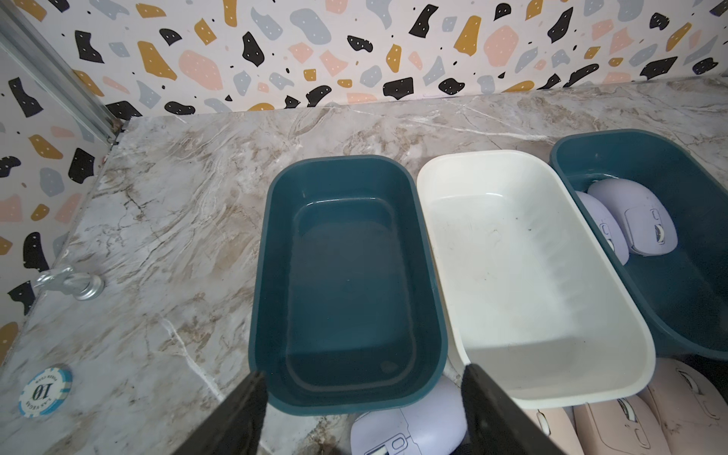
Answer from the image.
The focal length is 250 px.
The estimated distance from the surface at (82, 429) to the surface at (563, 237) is 51.3 centimetres.
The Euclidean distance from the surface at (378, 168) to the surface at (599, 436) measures 30.4 centimetres.
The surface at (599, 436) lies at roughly 20.8 centimetres from the camera.
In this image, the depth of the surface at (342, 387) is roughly 24.5 centimetres.
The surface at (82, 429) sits 23.9 centimetres from the camera.
